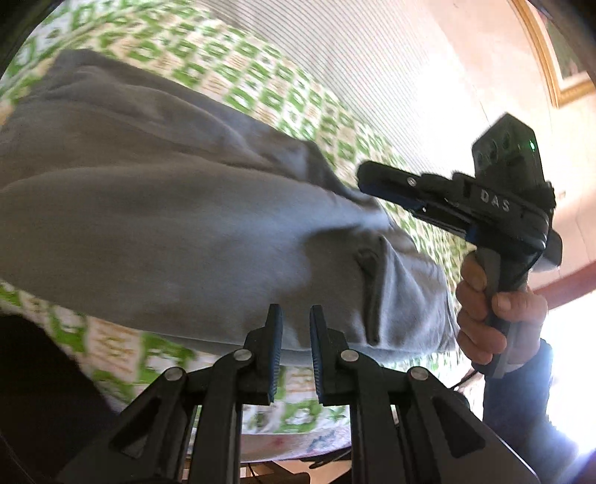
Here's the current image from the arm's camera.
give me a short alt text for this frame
Gripper view of grey cloth on patterned cover
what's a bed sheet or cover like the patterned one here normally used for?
It's normally used to cover and protect a mattress or other furniture.
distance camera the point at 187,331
roughly 0.12 metres
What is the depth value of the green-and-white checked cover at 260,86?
roughly 0.25 metres
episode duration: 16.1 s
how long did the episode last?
The episode lasted 16.1 s.
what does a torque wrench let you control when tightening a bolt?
The tightening torque
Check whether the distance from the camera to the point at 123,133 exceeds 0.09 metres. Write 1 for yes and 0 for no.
1
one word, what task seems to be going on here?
Folding
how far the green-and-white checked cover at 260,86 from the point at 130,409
roughly 0.34 metres
